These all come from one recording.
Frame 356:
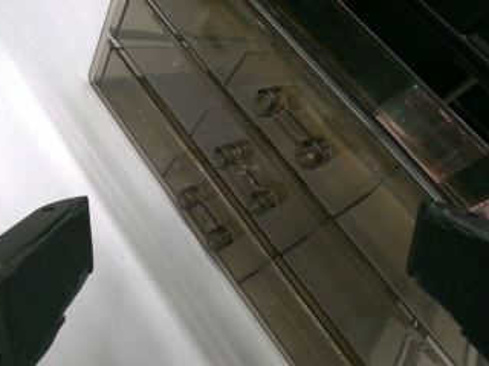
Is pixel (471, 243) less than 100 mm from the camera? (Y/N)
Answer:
Y
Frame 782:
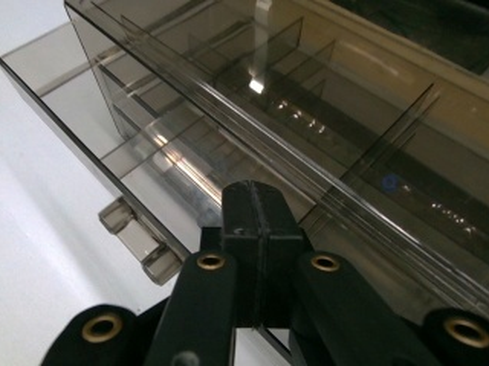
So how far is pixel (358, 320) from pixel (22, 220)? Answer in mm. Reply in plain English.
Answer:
Close to 225 mm.
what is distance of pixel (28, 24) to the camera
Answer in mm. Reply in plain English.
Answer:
About 315 mm.
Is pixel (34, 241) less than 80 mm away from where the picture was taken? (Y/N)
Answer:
N
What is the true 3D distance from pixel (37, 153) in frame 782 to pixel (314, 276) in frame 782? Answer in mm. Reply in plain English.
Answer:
Estimated: 242 mm.
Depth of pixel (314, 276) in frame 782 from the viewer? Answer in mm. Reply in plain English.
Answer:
Looks like 67 mm.
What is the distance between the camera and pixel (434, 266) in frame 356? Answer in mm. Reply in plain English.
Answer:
It's about 82 mm away.
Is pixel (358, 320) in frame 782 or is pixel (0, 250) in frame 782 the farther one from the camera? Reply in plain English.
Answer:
That would be pixel (0, 250) in frame 782.
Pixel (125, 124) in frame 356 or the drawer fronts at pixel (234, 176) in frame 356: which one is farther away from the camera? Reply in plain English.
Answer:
Pixel (125, 124) in frame 356 is more distant.
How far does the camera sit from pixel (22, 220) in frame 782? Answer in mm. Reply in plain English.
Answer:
Maybe 207 mm.
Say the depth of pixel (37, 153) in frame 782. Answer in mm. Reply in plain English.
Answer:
235 mm.
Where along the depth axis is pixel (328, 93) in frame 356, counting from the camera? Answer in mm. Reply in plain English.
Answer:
122 mm, roughly.
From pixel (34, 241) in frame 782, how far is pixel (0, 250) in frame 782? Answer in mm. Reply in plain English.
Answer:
The distance is about 21 mm.
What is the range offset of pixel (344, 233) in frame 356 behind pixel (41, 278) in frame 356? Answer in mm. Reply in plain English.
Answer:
Pixel (344, 233) in frame 356 sits 72 mm further back.
